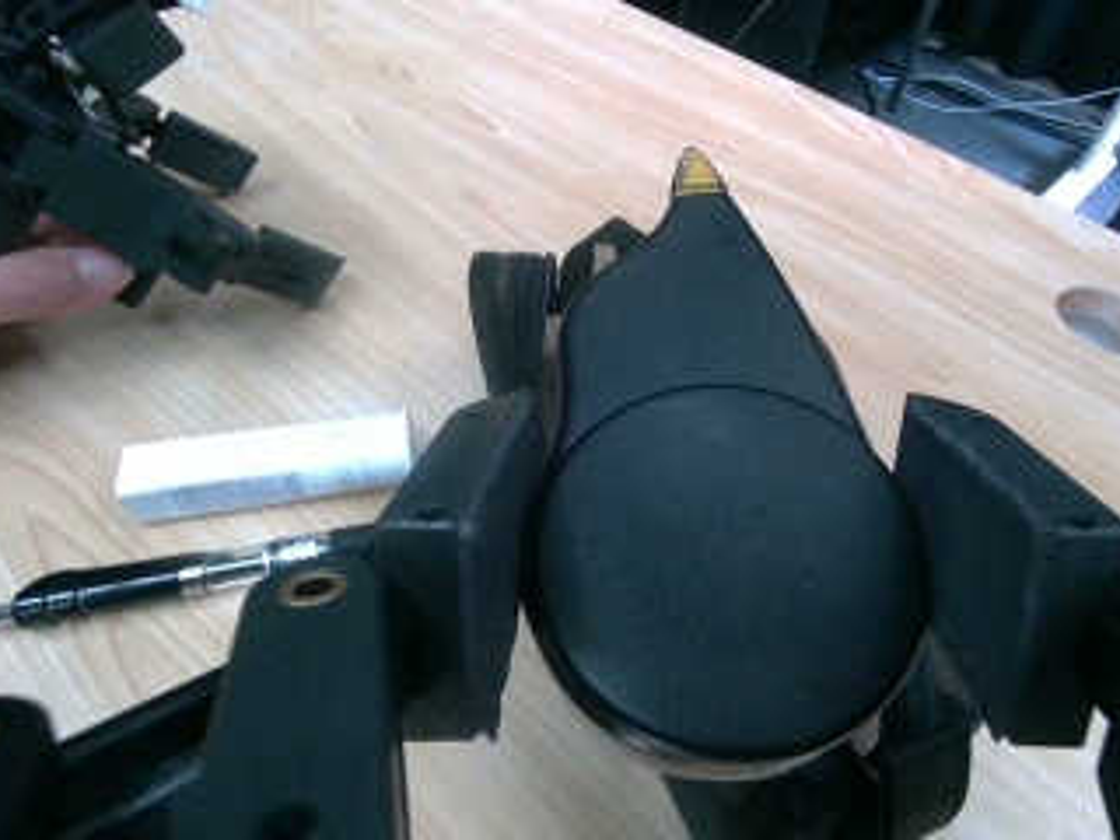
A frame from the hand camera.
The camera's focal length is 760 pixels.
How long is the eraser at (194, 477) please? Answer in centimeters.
8.7 cm
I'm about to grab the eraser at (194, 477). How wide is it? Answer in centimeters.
2.4 cm
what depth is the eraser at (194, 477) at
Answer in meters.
0.236 m
